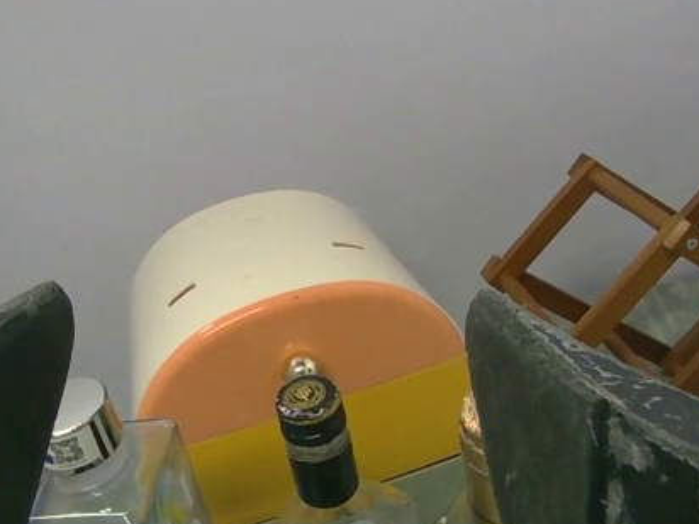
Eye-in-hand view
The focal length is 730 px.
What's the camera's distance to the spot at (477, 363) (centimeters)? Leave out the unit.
14
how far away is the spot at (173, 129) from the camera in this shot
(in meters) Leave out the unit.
0.60
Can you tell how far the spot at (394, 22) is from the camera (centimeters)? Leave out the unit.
60
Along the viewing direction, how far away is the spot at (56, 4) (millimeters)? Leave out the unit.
530
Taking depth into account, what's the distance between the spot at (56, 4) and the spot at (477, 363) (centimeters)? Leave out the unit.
51
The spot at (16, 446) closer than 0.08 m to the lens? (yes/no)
no
